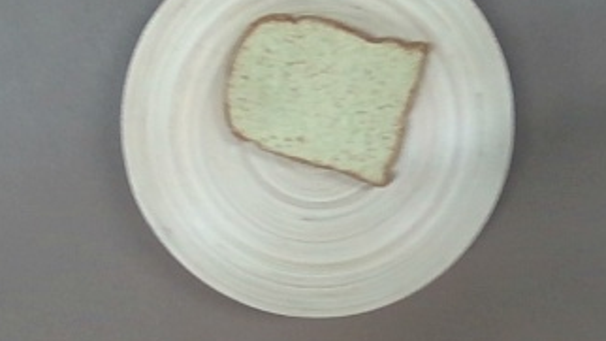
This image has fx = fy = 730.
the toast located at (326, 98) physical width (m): 0.14
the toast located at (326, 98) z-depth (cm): 57
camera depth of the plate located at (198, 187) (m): 0.59
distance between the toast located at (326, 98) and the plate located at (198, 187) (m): 0.13
